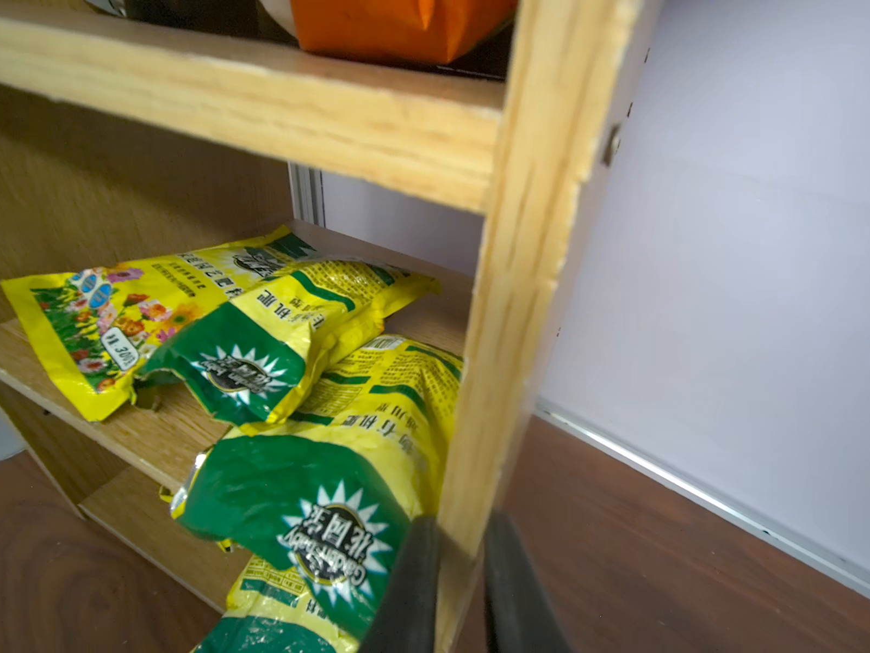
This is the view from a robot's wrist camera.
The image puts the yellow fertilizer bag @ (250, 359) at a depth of 16 centimetres.
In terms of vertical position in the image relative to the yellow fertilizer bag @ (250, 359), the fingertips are further down.
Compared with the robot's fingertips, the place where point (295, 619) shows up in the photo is lower.
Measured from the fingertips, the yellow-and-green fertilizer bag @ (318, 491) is 5 centimetres away.
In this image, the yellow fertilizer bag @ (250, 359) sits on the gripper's left.
